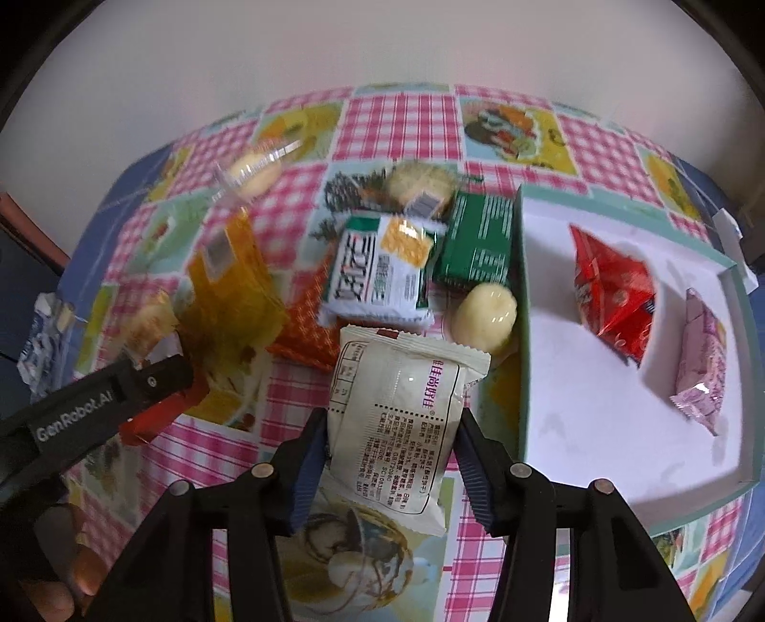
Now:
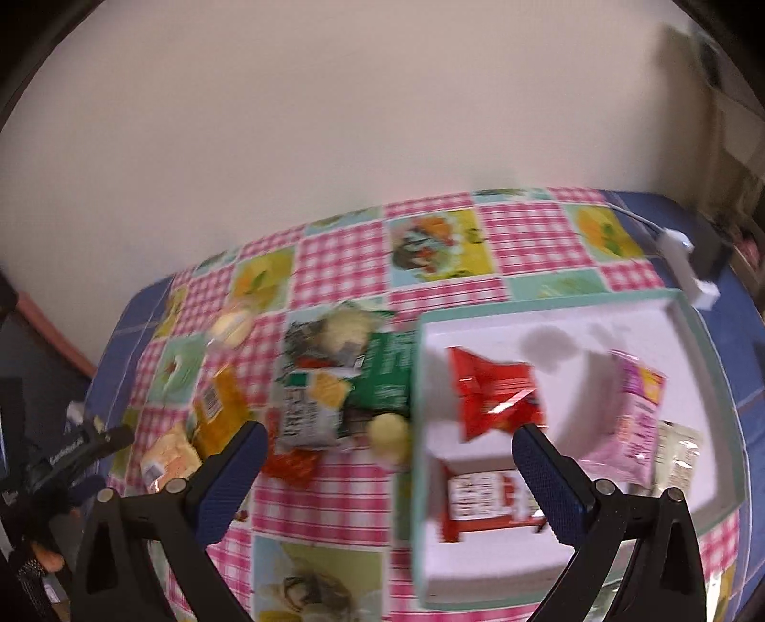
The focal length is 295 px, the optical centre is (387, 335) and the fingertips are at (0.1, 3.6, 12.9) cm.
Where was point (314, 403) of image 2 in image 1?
[385, 257]
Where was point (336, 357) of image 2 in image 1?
[410, 209]
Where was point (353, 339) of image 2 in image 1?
[431, 193]
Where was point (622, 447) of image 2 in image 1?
[708, 387]
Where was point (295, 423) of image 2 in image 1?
[353, 281]
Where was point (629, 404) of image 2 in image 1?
[713, 345]
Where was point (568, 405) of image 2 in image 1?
[652, 330]
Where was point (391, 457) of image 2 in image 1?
[490, 341]
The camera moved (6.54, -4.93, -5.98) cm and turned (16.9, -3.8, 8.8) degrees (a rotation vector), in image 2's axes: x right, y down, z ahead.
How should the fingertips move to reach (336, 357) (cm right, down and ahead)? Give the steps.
In image 1: (410, 209)
Lens distortion: small
Without the rotation = (410, 209) rotated by (-16.9, 3.8, -8.8) degrees = (416, 299)
Disparity in x = 416 - 336 = 80 px
Pixels from centre = 416 - 387 = 29 px
Depth = (focal length * move right - pixels from centre * move ahead) / disparity = (295 * 6.54 - 29 * (-5.98)) / 80 = (1929.3 - (-173.42)) / 80 = 2102.72 / 80 = 26.3 cm
Right of the camera = (x - centre x) * depth / focal length = (336 - 387) * 26.3 / 295 = -4.5 cm
Down from the camera = (y - centre y) * depth / focal length = (357 - 335) * 26.3 / 295 = 2.0 cm
Offset = (right, down, depth) - fingertips = (-4.5, 2.0, 26.3) - (0.1, 3.6, 12.9) = (-4.6, -1.6, 13.4) cm
Is that point where the fingertips would close? no
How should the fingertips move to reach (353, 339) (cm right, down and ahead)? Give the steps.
In image 1: (431, 193)
Lens distortion: small
Without the rotation = (431, 193) rotated by (-16.9, 3.8, -8.8) degrees = (432, 282)
Disparity in x = 432 - 353 = 79 px
Pixels from centre = 432 - 387 = 45 px
Depth = (focal length * move right - pixels from centre * move ahead) / disparity = (295 * 6.54 - 45 * (-5.98)) / 79 = (1929.3 - (-269.1)) / 79 = 2198.4 / 79 = 27.8 cm
Right of the camera = (x - centre x) * depth / focal length = (353 - 387) * 27.8 / 295 = -3.2 cm
Down from the camera = (y - centre y) * depth / focal length = (339 - 335) * 27.8 / 295 = 0.4 cm
Offset = (right, down, depth) - fingertips = (-3.2, 0.4, 27.8) - (0.1, 3.6, 12.9) = (-3.3, -3.2, 14.9) cm
Is that point where the fingertips would close? no
